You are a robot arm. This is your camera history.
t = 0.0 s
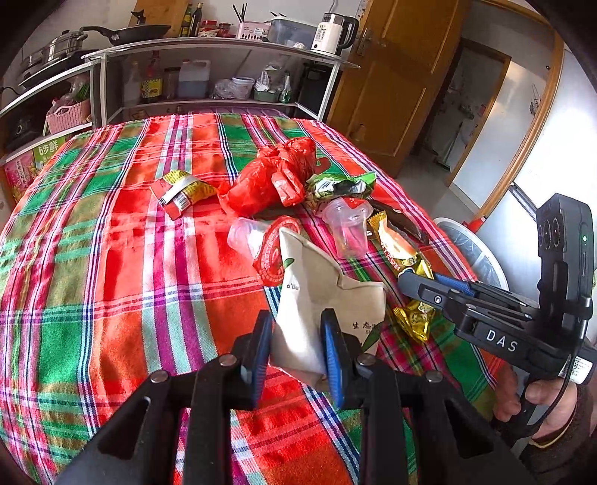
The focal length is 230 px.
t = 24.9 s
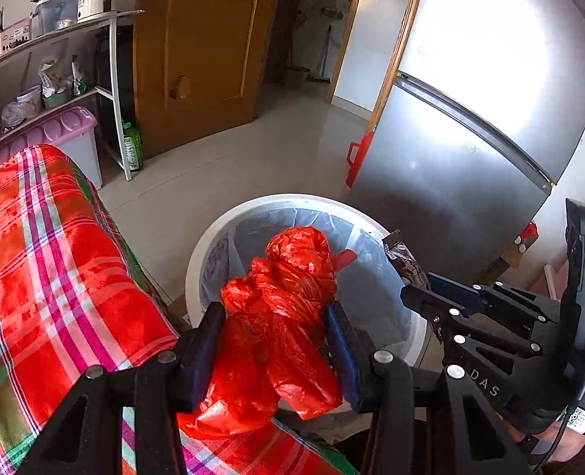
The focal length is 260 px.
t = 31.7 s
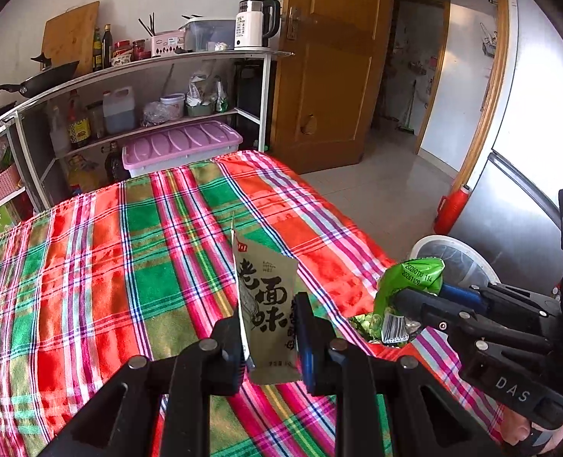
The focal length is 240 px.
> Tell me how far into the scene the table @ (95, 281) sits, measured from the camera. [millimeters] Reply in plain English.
It's 179 mm away.
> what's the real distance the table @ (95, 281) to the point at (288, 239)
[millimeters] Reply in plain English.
About 213 mm, straight-line.
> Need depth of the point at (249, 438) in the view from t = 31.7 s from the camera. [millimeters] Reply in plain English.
Its depth is about 109 mm.
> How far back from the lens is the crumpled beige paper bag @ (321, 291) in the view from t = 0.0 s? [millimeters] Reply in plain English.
It's 130 mm away.
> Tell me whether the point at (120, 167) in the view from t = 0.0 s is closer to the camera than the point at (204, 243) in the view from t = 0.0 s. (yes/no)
No
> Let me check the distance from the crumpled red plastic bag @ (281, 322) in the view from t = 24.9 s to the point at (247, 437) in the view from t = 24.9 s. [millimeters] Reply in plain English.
Just about 71 mm.
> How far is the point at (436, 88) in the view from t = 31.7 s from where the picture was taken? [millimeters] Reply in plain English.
It's 1688 mm away.
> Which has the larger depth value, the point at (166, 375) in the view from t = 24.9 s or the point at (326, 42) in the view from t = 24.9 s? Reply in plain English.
The point at (326, 42) in the view from t = 24.9 s.
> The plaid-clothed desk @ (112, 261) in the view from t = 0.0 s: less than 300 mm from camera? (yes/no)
Yes
